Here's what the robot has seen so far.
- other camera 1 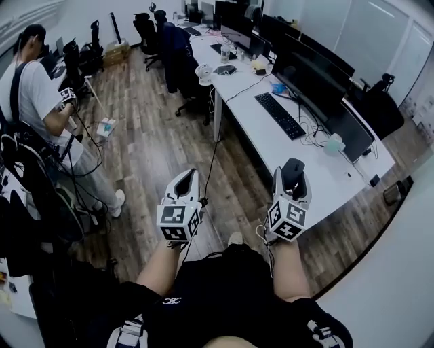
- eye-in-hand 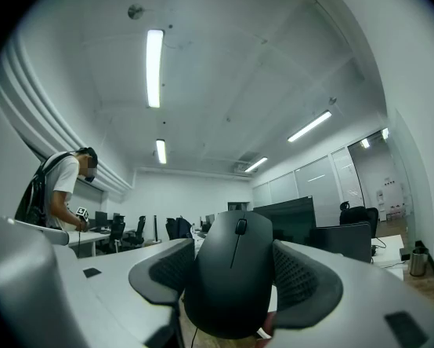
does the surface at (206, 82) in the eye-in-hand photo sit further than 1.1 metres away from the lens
Yes.

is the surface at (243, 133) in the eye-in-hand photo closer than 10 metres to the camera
Yes.

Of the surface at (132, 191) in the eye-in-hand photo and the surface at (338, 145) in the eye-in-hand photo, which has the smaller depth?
The surface at (338, 145) in the eye-in-hand photo.

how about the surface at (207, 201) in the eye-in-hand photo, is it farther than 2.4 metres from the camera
Yes.

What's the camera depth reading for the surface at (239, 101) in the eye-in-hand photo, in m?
Approximately 3.0 metres.

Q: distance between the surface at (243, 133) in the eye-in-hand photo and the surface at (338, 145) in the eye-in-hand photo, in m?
Approximately 3.2 metres.

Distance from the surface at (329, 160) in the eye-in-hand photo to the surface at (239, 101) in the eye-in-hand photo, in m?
Approximately 3.2 metres.

